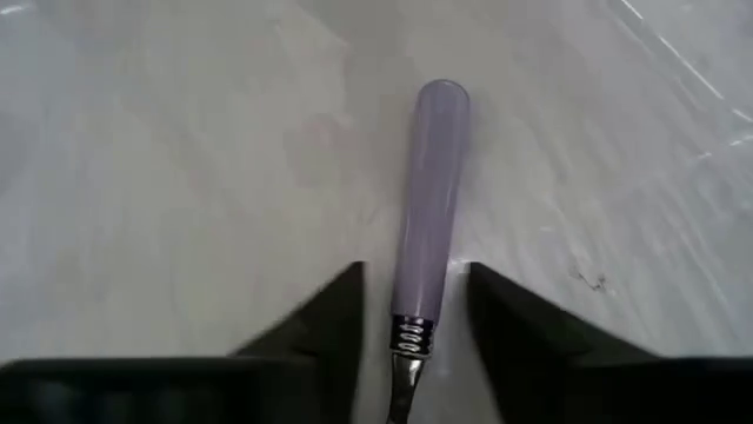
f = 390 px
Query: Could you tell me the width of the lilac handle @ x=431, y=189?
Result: 12 mm
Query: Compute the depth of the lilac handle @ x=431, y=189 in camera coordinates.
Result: 104 mm
